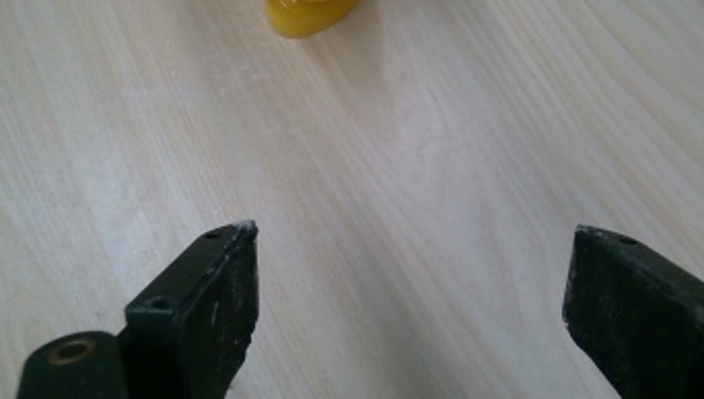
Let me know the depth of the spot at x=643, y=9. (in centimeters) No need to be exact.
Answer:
Approximately 22 centimeters.
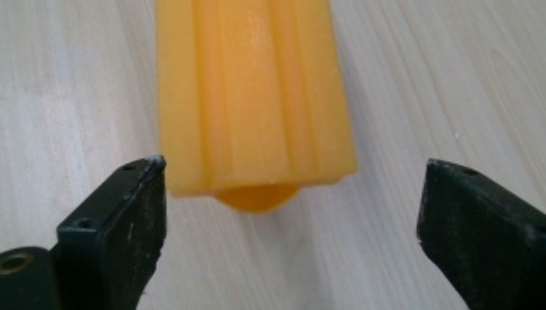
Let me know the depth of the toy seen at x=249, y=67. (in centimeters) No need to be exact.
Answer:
Approximately 14 centimeters.
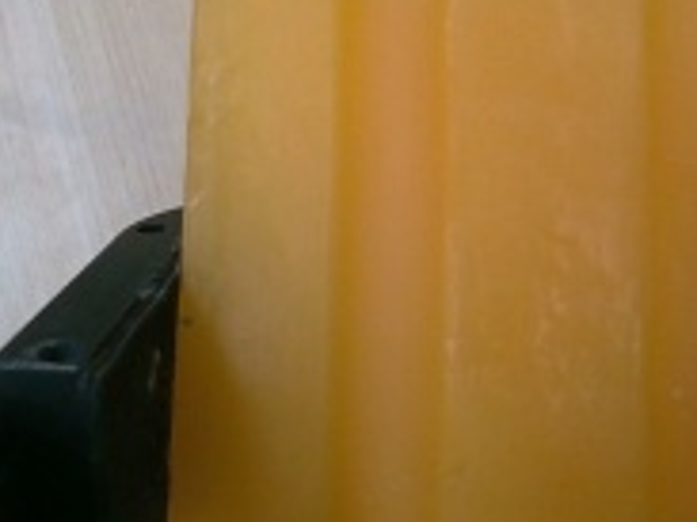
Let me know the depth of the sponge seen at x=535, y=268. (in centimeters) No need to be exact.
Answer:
Approximately 7 centimeters.
